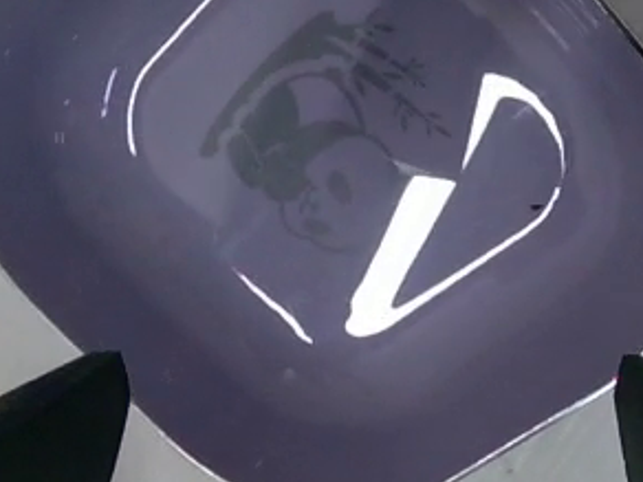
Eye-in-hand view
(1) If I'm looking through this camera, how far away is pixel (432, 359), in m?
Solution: ~0.223 meters
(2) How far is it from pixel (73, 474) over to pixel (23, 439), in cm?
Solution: ~1.9 centimeters
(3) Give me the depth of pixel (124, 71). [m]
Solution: ~0.218 meters
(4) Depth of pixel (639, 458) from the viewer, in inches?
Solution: ~5.2 inches
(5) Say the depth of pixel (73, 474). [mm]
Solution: ~130 millimeters
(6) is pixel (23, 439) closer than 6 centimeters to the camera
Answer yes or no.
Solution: no
